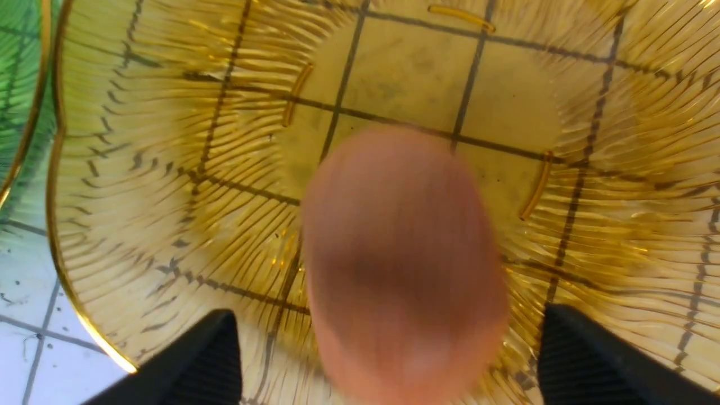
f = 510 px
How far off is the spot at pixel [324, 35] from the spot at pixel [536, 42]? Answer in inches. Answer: 3.2
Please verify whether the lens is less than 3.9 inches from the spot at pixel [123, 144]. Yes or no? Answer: No
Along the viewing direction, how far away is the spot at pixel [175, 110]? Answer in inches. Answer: 7.9
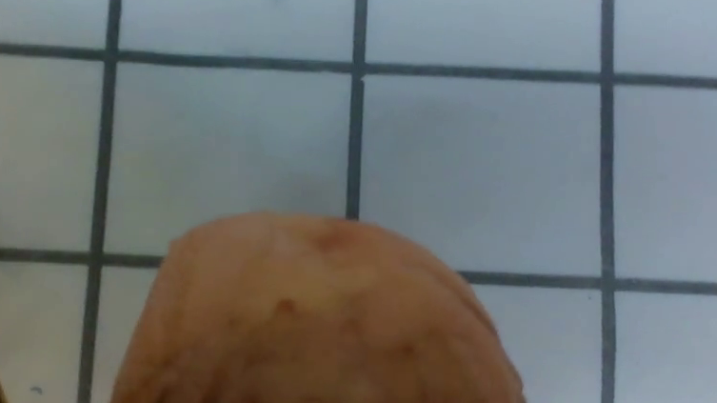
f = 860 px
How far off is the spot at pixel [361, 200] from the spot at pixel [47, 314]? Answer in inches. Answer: 2.4
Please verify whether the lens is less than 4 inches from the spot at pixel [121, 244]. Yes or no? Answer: No
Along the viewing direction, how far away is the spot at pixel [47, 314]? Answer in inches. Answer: 5.9
